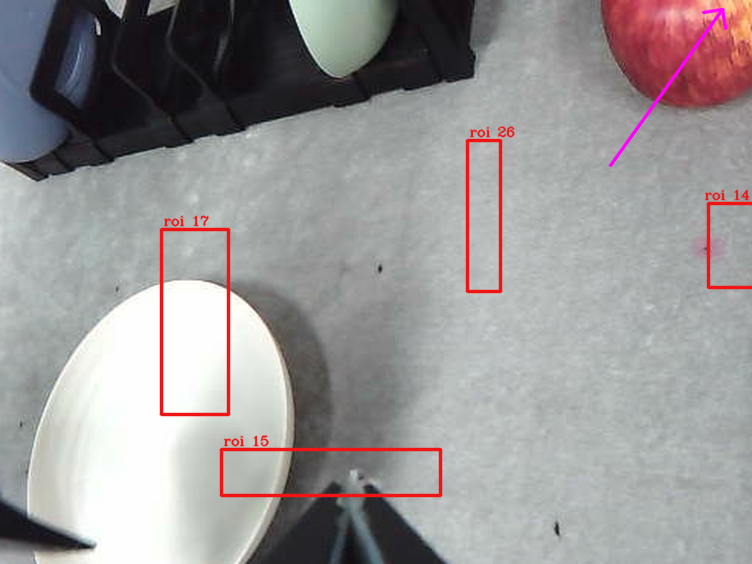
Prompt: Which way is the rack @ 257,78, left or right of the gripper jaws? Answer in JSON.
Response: {"estimate": "left"}

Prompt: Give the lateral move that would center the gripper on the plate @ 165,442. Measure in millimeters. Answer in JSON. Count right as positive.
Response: {"right_mm": -118}

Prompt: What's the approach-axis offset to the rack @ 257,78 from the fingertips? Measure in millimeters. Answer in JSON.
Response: {"estimate_mm": 388}

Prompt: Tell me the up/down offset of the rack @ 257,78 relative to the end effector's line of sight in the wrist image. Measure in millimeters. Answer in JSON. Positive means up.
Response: {"up_mm": 84}

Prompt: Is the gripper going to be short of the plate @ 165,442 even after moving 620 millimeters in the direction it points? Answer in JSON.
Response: {"estimate": false}

